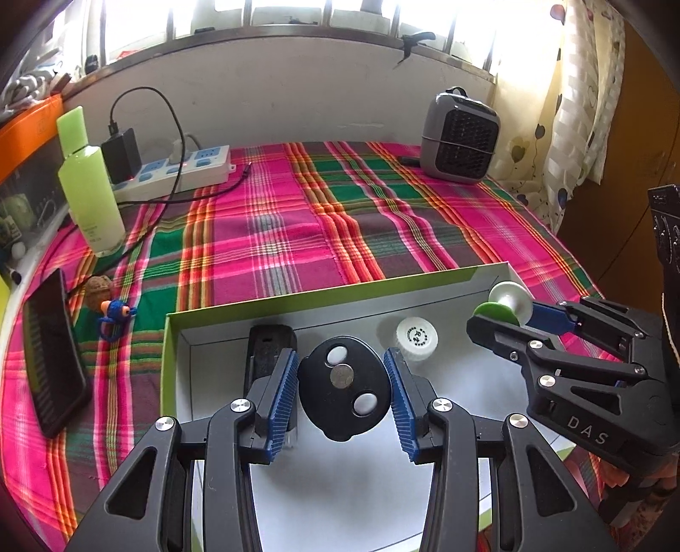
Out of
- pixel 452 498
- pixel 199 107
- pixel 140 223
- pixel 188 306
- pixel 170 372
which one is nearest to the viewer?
pixel 452 498

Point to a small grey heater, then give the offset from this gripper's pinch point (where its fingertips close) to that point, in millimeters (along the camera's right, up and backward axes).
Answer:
(461, 136), offset (165, 241, -154)

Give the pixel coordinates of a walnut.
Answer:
(99, 289)

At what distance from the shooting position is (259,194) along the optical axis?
0.265 m

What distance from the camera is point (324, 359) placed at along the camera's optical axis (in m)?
0.106

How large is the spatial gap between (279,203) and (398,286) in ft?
0.533

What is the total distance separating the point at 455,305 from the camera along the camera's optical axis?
0.615 ft

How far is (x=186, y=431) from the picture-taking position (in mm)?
65

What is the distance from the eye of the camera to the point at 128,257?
0.611 feet

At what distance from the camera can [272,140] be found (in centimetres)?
42.6

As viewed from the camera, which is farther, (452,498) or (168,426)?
(168,426)

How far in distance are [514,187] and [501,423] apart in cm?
70.5

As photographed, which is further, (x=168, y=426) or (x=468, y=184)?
(x=468, y=184)

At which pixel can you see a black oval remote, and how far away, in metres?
[343, 387], 0.100 metres

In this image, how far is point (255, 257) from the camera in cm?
19.8

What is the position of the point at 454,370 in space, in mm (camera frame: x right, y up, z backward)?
(74, -53, -154)

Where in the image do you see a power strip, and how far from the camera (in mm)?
(201, 174), 255 mm

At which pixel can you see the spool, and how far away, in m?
(504, 302), 0.139 m

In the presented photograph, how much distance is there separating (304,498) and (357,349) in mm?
84

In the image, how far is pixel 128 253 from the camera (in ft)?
0.620

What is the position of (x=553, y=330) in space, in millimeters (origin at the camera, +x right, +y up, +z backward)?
(136, -27, -125)

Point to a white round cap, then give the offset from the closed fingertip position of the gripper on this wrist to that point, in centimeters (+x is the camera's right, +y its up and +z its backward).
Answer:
(417, 338), offset (4.5, 0.6, -1.5)

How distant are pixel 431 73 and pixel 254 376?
24.21 inches
